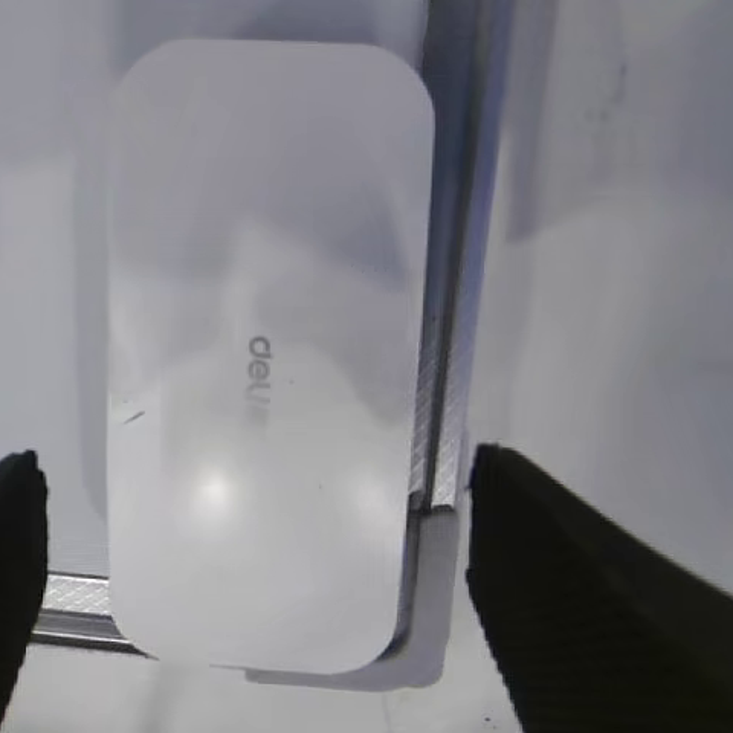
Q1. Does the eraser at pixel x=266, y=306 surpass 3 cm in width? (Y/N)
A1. Y.

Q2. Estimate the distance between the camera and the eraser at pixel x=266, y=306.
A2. Approximately 14.2 cm.

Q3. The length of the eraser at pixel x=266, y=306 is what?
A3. Approximately 12.7 cm.

